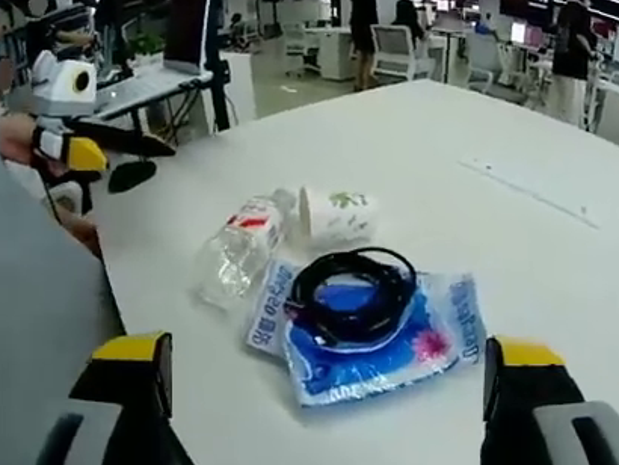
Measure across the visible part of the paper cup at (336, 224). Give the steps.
Actual span ~ 5.6 cm
Opposite edges: (335, 243), (339, 192)
Span in pixels = sqrt((339 - 335)**2 + (243 - 192)**2) = 51 px
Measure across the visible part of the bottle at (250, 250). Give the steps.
Actual span ~ 5.9 cm
Opposite edges: (225, 225), (266, 265)
Span in pixels = sqrt((266 - 225)**2 + (265 - 225)**2) = 57 px
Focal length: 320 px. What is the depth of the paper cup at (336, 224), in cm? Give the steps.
Distance = focal length * actual span / span in pixels = 320 * 5.6 / 51 = 35.1 cm
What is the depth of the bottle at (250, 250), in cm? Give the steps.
Distance = focal length * actual span / span in pixels = 320 * 5.9 / 57 = 33.1 cm
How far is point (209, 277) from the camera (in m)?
0.307
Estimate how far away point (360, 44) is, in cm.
314.0
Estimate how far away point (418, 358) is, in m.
0.223
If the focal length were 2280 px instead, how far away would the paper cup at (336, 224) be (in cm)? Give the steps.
Distance = focal length * actual span / span in pixels = 2280 * 5.6 / 51 = 250.4 cm
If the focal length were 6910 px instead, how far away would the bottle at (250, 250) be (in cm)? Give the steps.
Distance = focal length * actual span / span in pixels = 6910 * 5.9 / 57 = 715.2 cm
